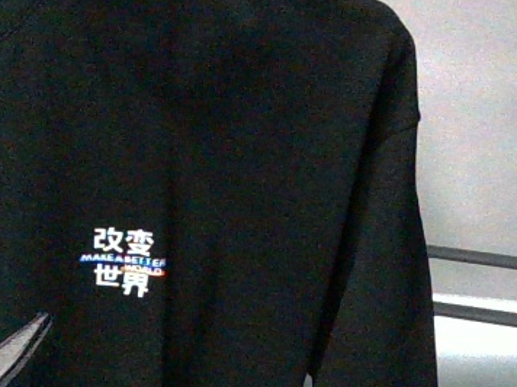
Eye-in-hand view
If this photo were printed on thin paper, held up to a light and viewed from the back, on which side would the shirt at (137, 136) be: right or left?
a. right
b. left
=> a. right
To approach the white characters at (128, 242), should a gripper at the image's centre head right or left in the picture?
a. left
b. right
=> a. left
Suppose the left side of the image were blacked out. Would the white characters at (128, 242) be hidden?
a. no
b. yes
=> b. yes
